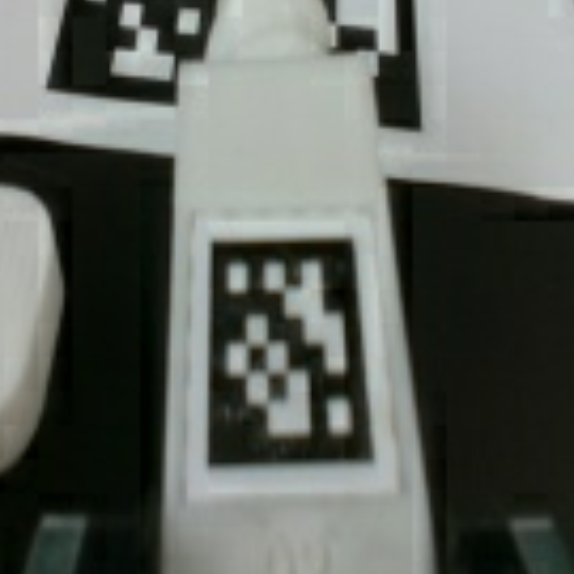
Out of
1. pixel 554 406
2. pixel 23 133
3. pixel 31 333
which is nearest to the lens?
pixel 31 333

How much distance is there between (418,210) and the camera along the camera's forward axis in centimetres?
18.0

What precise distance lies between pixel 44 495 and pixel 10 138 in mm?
65

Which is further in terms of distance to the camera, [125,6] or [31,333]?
[125,6]

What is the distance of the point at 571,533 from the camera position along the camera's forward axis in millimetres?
151

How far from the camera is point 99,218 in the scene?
0.175 meters

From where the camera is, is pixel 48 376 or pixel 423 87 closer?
pixel 48 376

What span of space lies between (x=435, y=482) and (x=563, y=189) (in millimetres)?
65

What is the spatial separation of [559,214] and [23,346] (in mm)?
135

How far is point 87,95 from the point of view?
0.624 feet

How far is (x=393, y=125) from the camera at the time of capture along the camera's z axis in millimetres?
191

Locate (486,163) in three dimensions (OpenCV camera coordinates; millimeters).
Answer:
(55, -19, 187)

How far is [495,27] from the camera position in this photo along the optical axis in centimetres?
20.7

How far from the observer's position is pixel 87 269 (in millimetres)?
169

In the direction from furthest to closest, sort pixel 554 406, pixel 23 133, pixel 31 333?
pixel 23 133 → pixel 554 406 → pixel 31 333

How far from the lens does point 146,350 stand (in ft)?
0.529

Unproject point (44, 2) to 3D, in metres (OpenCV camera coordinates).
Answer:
(-0.076, -0.050, 0.204)

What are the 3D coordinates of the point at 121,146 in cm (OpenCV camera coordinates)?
(-4.6, -2.2, 18.4)

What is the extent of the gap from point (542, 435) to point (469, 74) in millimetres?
68

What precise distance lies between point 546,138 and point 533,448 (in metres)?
0.058

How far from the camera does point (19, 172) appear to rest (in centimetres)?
17.9

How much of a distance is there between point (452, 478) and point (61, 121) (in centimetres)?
11.7

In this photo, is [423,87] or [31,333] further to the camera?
[423,87]
